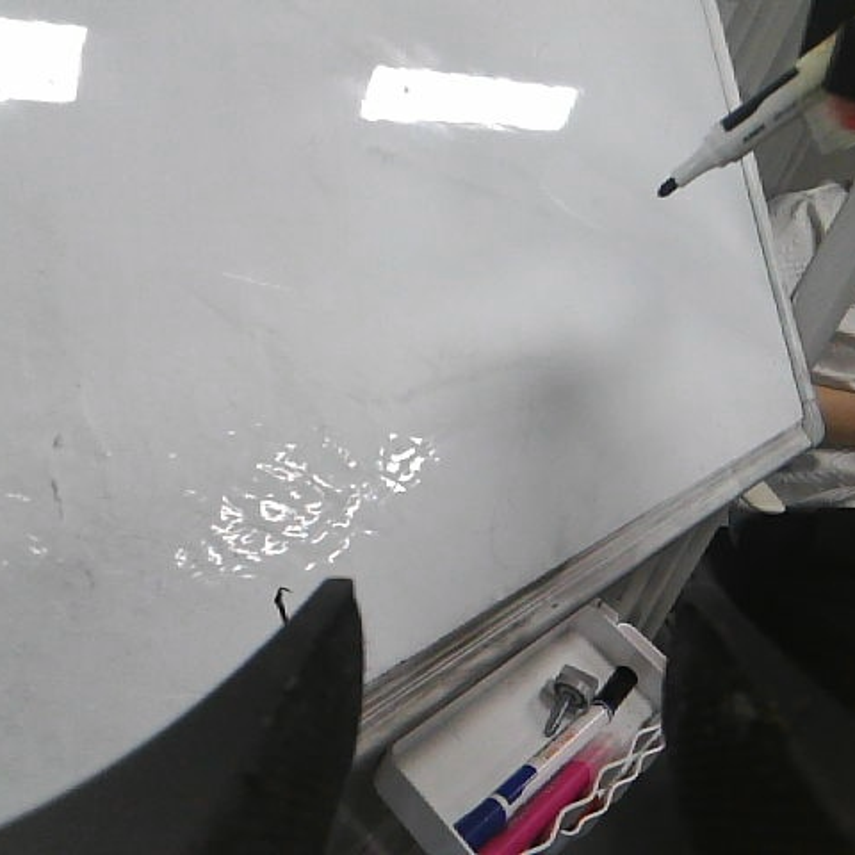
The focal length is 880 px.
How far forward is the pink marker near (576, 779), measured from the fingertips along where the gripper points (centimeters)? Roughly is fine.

Roughly 29 centimeters ahead of the tips.

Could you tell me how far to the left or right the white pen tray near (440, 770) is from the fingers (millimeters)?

40 millimeters to the left, more or less.

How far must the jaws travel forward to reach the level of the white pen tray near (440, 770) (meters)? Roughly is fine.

The white pen tray near (440, 770): 0.27 meters.

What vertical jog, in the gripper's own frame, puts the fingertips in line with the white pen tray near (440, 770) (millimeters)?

It's 282 millimeters down.

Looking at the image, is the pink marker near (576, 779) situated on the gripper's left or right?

I'm going with right.

